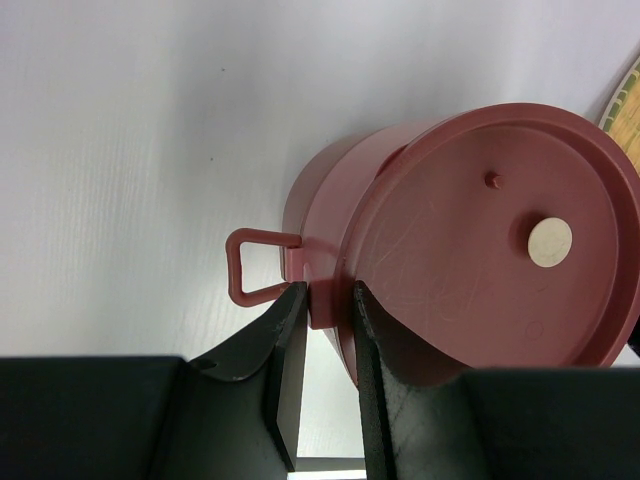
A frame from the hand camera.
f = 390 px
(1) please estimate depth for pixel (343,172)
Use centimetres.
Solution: 18 cm.
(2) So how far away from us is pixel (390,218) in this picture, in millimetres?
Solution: 144 mm.
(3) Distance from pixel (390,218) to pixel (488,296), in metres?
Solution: 0.06 m.
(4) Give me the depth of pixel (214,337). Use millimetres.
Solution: 300 mm.
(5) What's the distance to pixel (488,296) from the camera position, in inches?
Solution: 6 in.
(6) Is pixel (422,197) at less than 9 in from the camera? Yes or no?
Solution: Yes.
